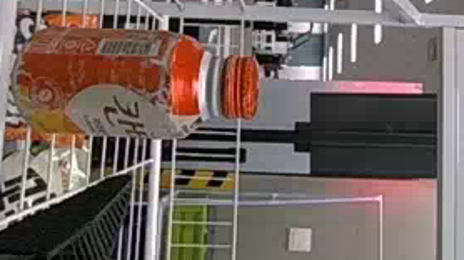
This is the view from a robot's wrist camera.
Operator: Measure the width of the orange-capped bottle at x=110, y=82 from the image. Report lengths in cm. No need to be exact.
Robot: 6
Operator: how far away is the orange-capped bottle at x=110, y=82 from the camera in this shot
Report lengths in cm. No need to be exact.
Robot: 19
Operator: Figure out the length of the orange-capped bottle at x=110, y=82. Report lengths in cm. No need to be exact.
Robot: 13
